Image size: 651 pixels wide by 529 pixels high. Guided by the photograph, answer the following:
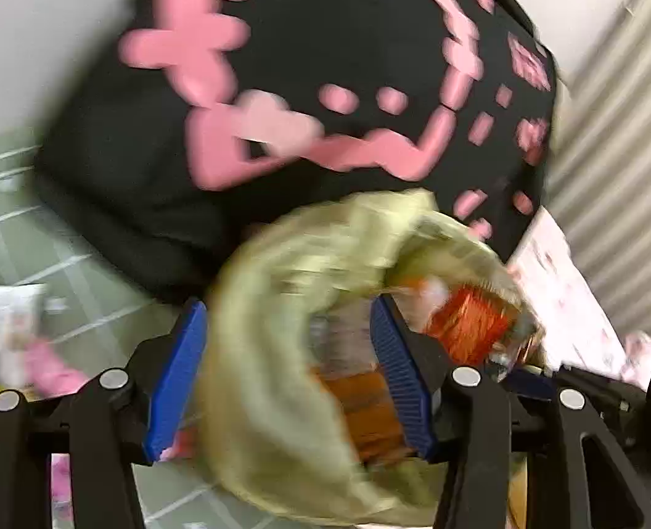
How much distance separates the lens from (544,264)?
1083 millimetres

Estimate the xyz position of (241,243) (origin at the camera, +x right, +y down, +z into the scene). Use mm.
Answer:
(-66, -16, 296)

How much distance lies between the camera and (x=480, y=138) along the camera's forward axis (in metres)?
0.44

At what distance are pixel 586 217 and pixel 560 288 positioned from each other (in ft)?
2.65

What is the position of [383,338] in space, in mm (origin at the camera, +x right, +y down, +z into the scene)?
(18, 22, 112)

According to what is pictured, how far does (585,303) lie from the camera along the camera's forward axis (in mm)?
1268

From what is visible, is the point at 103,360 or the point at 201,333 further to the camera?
the point at 103,360

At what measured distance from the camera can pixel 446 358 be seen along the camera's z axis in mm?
93

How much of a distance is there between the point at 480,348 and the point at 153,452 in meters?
0.20

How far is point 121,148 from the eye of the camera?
19.7 centimetres

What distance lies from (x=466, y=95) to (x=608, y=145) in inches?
67.06

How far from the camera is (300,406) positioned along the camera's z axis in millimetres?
182

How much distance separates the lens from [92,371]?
230 mm

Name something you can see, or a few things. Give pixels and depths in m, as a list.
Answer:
- green checked sheet (1, 216): 0.194 m
- green bag (278, 327): 0.195 m

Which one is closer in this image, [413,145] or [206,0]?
[206,0]

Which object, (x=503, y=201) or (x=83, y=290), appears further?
(x=503, y=201)

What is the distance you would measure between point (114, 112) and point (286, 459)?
21.5 cm

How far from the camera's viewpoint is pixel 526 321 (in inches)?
10.80
